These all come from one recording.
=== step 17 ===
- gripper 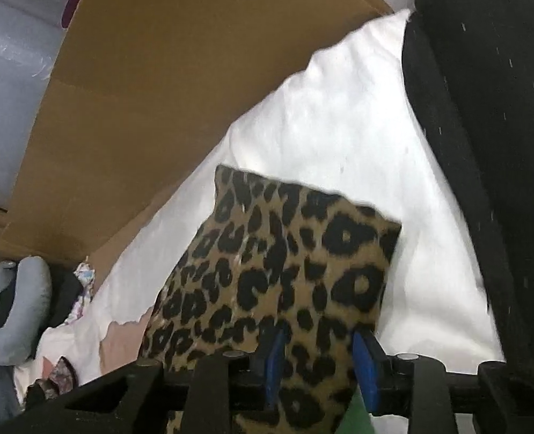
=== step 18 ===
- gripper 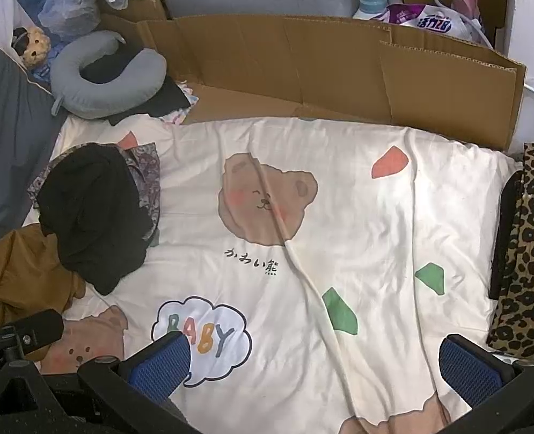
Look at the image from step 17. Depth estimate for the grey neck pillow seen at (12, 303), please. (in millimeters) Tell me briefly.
Looks like 739 millimeters.
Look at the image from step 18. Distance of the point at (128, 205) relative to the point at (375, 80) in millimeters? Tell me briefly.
Looks like 514 millimeters.
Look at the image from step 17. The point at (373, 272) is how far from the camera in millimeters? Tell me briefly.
Somewhere near 172 millimeters.
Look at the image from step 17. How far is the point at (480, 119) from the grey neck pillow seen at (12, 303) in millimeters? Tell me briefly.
About 907 millimeters apart.
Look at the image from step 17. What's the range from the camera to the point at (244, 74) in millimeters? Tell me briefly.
Its depth is about 351 millimeters.
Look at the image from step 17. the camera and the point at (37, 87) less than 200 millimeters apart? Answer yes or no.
No
